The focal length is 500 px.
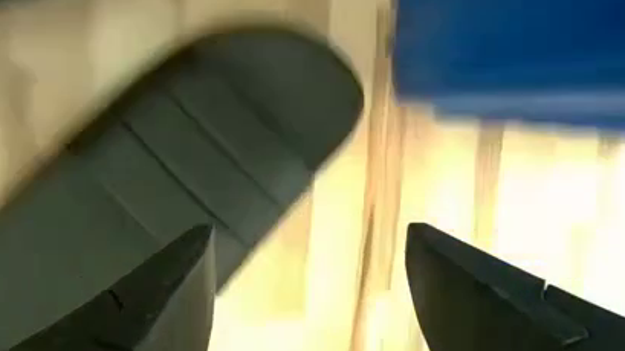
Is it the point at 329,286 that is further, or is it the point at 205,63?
the point at 329,286

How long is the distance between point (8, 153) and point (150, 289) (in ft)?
0.747

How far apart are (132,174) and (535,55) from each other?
17.0 cm

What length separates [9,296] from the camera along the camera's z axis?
24.0 centimetres

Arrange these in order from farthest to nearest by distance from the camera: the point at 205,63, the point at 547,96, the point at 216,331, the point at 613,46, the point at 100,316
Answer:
1. the point at 216,331
2. the point at 205,63
3. the point at 547,96
4. the point at 613,46
5. the point at 100,316

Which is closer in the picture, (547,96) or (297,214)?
(547,96)

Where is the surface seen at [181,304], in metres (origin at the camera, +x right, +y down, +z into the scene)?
(-0.019, 0.019, 0.073)

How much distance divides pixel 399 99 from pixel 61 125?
19.9 cm

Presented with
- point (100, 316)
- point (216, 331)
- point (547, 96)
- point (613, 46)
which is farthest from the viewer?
point (216, 331)

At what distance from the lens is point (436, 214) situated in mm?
333

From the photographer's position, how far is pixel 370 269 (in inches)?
12.74

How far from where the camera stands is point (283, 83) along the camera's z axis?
261 millimetres

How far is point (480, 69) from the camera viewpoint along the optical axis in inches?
8.70

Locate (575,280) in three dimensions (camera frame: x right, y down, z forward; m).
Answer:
(0.188, 0.075, 0.373)

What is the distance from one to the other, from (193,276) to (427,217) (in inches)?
10.63

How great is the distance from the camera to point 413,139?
12.71 inches

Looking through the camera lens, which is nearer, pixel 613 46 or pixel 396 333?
pixel 613 46

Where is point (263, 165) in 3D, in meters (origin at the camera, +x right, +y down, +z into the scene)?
(-0.024, -0.005, 0.240)

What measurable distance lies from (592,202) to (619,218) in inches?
1.13

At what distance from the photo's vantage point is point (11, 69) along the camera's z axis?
247 millimetres

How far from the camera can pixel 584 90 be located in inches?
6.54

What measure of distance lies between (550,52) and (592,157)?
8.74 inches

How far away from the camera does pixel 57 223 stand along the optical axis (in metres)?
0.236
